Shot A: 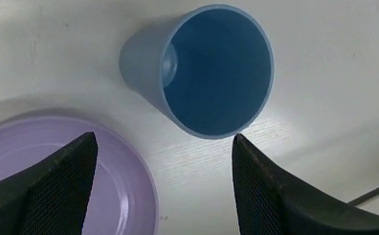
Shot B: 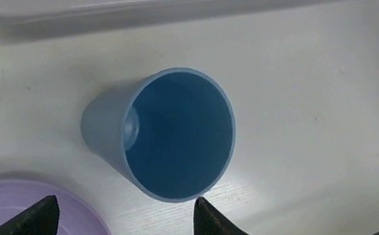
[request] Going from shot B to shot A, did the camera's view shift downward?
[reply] Yes.
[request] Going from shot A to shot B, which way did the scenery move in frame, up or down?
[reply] Down.
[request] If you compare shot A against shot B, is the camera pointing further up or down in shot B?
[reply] Up.
